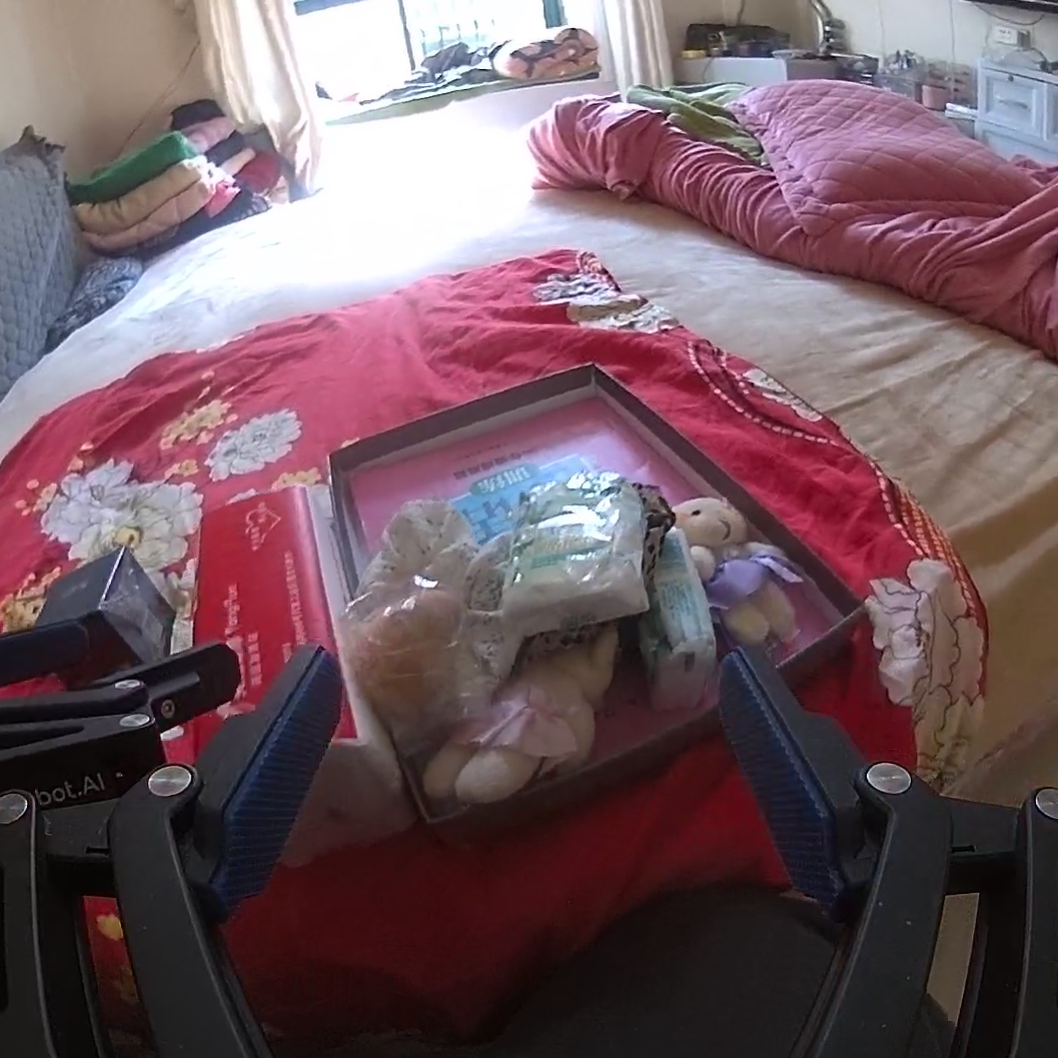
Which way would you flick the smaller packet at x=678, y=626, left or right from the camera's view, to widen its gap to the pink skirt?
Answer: right
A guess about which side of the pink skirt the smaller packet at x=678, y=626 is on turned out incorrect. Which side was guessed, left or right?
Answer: left
